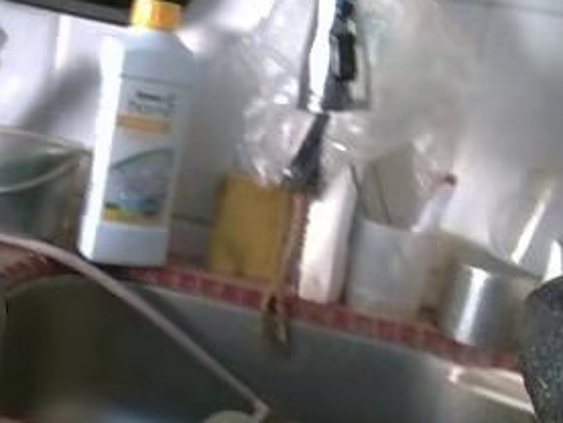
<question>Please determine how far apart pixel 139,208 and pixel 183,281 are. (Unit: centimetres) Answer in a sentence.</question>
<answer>Measured in 3D, the distance from pixel 139,208 to pixel 183,281 is 7.7 centimetres.</answer>
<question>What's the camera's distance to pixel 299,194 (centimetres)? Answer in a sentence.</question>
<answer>Seen from the camera, pixel 299,194 lies at a depth of 70.2 centimetres.</answer>
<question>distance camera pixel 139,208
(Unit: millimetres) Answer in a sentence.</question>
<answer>The distance from the camera to pixel 139,208 is 696 millimetres.</answer>
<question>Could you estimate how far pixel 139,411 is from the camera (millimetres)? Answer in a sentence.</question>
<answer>Pixel 139,411 is at a depth of 713 millimetres.</answer>
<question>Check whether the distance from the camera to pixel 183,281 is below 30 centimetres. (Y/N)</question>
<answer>N.</answer>
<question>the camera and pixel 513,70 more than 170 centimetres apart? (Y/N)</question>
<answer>N.</answer>
